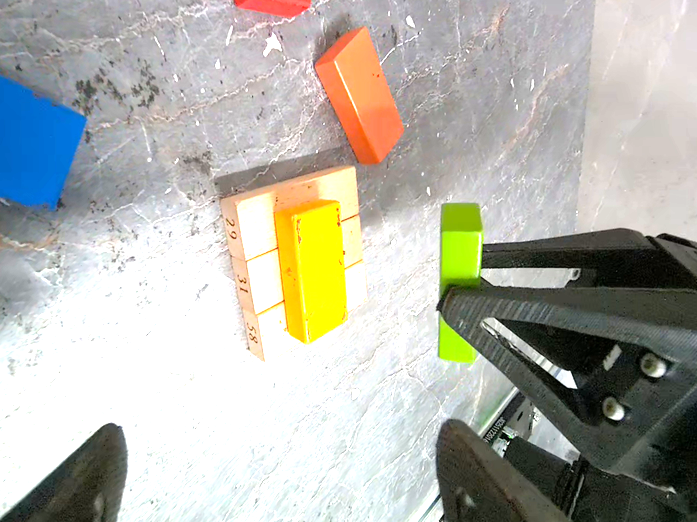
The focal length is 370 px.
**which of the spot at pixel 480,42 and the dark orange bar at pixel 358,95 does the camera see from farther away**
the spot at pixel 480,42

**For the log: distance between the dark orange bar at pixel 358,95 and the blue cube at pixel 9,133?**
0.149 meters

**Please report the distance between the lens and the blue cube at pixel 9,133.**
0.085 meters

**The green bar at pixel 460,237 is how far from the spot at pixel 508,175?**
0.258 meters

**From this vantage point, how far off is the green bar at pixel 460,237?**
0.151 meters

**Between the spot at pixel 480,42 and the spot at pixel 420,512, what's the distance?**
0.376 meters

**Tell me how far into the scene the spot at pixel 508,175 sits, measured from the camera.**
0.376 meters

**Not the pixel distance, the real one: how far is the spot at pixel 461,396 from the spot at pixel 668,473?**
0.233 meters

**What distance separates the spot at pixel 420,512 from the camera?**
0.359 meters

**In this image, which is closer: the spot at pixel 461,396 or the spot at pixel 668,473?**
the spot at pixel 668,473

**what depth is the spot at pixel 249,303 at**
0.165 meters

